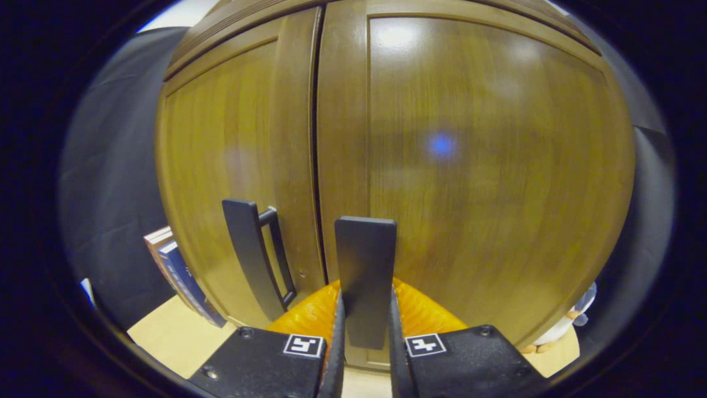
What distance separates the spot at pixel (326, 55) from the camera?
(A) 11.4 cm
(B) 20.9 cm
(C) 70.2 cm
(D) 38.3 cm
A
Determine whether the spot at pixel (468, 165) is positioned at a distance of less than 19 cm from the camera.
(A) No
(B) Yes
B
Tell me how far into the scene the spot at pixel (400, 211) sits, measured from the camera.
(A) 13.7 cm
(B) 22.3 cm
A
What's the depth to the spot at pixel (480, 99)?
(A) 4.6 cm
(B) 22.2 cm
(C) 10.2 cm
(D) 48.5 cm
C
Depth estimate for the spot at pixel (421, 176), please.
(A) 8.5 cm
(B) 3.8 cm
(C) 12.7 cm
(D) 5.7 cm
C
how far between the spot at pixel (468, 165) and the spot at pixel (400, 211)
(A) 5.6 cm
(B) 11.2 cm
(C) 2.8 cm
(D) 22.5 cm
A
